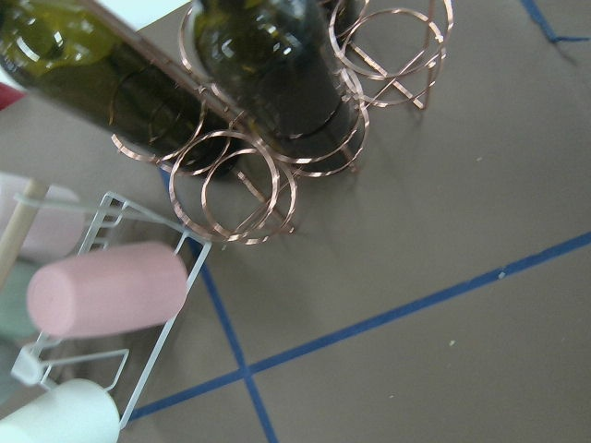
From the viewpoint of this photo, the surface at (x=111, y=159) is 480 millimeters away.
From the viewpoint of this photo, the surface at (x=356, y=261) is 412 millimeters away.
From the viewpoint of this photo, the surface at (x=295, y=107) is 259 millimeters away.
From the viewpoint of this photo, the surface at (x=385, y=370) is 400 millimeters away.
From the viewpoint of this photo, the surface at (x=520, y=201) is 384 millimeters away.
From the viewpoint of this photo, the surface at (x=432, y=394) is 389 millimeters away.
The estimated depth of the surface at (x=358, y=76) from the camera is 423 millimeters.
